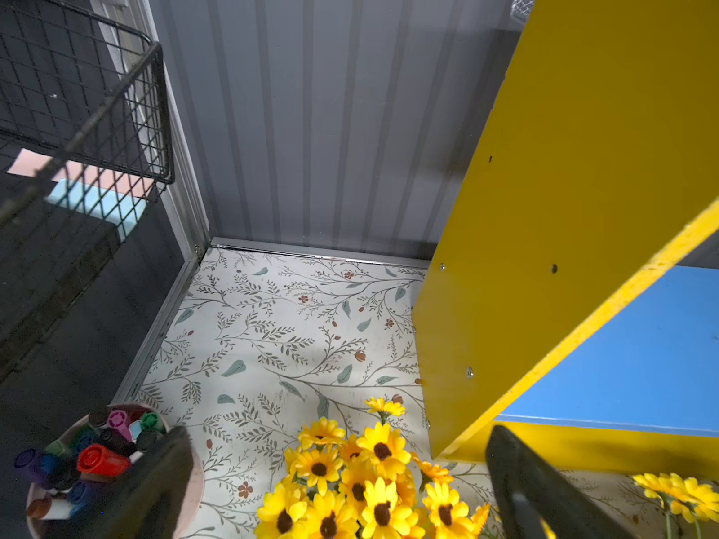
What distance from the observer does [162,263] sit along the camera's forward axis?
47.9cm

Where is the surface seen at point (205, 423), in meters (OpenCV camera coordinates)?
(-0.185, 0.173, 0.349)

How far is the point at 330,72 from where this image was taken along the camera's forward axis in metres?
0.39

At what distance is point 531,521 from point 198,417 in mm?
376

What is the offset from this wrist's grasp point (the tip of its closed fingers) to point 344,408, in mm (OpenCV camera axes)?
(-14, 116, 292)

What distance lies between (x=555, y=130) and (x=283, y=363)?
1.222 ft

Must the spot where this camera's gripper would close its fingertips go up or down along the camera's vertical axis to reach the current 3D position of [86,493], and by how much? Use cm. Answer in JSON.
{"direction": "down", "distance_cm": 8.6}

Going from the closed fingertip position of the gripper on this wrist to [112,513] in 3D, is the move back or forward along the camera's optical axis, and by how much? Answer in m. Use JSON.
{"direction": "back", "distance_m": 0.035}

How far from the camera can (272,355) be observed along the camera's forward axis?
41.6cm

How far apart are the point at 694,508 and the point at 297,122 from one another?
0.56 metres

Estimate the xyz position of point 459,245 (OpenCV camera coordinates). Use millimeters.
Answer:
(105, -25, 334)

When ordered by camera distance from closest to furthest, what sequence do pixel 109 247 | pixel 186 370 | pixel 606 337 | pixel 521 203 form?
pixel 109 247, pixel 521 203, pixel 606 337, pixel 186 370

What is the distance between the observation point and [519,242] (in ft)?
0.75

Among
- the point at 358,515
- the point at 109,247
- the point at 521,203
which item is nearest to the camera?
the point at 109,247

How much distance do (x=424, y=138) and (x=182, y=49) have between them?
343 mm

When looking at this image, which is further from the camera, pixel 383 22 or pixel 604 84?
pixel 383 22

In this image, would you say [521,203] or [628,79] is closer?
[628,79]

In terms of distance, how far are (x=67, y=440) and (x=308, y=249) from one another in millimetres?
414

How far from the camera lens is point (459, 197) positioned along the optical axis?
13.47 inches

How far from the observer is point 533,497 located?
75mm

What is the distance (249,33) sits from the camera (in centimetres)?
36.2

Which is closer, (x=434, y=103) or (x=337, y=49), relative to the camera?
(x=337, y=49)

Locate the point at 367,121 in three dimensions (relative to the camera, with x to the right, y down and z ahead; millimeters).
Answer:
(10, -199, 436)

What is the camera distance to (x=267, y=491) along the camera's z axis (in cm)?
31.8

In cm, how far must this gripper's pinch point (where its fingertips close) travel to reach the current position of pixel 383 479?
13.5

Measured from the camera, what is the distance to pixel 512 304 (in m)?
0.23

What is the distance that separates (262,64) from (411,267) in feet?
1.24
